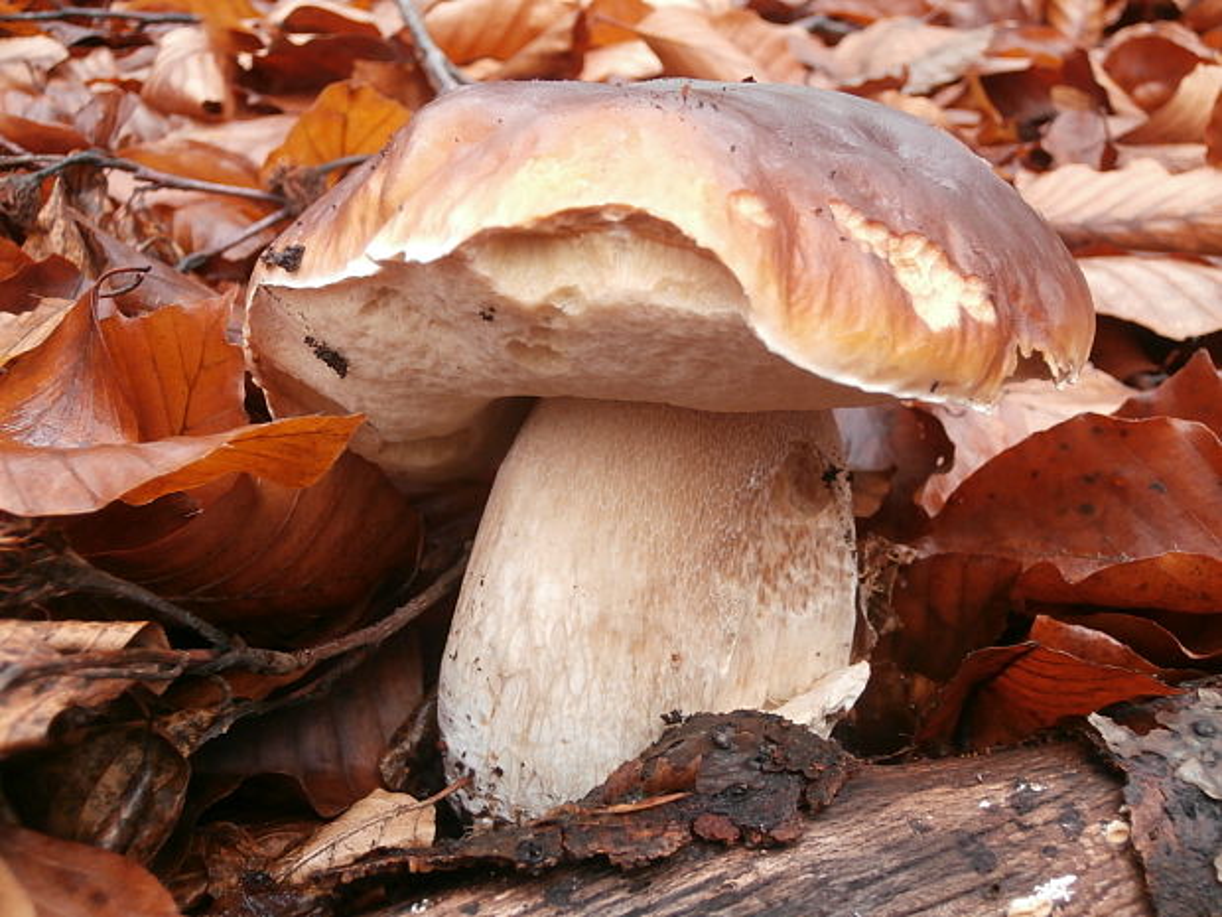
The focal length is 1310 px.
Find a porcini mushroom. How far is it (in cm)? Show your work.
Location: (651, 377)
Edge pixels: (444, 661), (958, 146)
Apparent size = √((958 − 444)² + (661 − 146)²) = 728 px
True size ≈ 10.2 cm
Depth = focal length × true size ÷ apparent size = 1310 × 10.2 ÷ 728 = 18.4 cm
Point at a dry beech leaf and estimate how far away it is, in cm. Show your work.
Location: (261, 549)
Edge pixels: (79, 553), (418, 541)
Apparent size = √((418 − 79)² + (553 − 541)²) = 339 px
True size ≈ 5.6 cm
Depth = focal length × true size ÷ apparent size = 1310 × 5.6 ÷ 339 = 21.6 cm
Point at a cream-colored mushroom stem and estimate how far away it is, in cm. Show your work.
Location: (641, 588)
Edge pixels: (448, 746), (834, 430)
Apparent size = √((834 − 448)² + (746 − 430)²) = 499 px
True size ≈ 8.0 cm
Depth = focal length × true size ÷ apparent size = 1310 × 8.0 ÷ 499 = 21.0 cm
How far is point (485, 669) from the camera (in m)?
0.209
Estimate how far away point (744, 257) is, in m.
0.157
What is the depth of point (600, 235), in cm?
16.0
